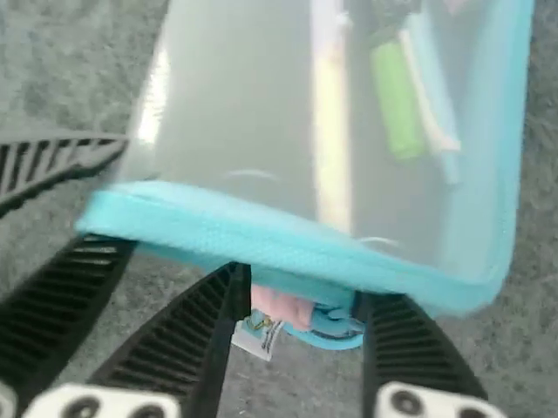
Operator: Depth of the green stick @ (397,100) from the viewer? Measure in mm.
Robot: ~196 mm.
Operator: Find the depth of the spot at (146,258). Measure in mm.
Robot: ~203 mm.
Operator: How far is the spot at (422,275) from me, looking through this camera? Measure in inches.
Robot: ~5 in.
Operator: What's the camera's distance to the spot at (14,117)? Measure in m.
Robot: ~0.19 m.
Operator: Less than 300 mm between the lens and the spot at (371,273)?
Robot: Yep.
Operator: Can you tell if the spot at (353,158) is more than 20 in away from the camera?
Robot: Nope.
